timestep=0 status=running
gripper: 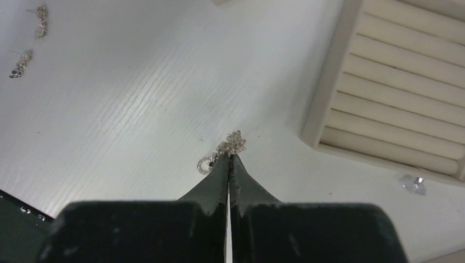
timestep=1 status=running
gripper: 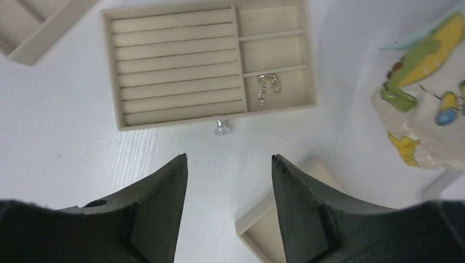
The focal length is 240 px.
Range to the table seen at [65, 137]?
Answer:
Approx. 283 millimeters.
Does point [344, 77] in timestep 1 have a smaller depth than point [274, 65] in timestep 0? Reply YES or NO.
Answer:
NO.
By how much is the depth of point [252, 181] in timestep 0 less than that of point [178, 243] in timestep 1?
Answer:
202 millimeters.
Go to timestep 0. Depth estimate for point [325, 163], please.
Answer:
Approx. 221 millimeters.
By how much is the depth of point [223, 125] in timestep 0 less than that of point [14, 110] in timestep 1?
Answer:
71 millimeters.
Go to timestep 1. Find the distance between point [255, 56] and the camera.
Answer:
Approx. 284 millimeters.
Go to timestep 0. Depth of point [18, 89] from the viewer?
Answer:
Approx. 191 millimeters.
